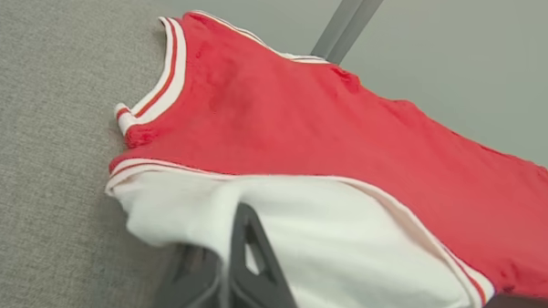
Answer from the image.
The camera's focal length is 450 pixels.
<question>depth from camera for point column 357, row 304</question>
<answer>Roughly 5.2 inches</answer>
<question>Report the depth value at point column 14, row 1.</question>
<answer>Roughly 10.7 inches</answer>
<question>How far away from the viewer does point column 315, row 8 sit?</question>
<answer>Roughly 28.4 inches</answer>
